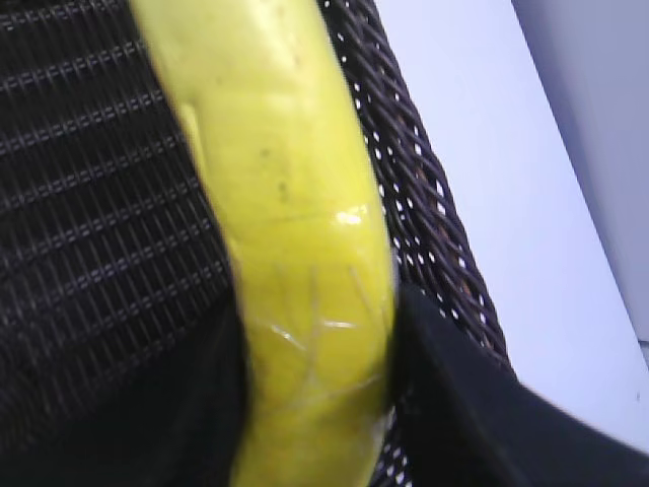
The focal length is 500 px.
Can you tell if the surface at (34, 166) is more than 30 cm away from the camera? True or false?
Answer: False
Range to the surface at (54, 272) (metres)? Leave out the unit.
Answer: 0.200
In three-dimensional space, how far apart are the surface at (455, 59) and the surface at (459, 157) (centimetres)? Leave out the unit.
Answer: 5.6
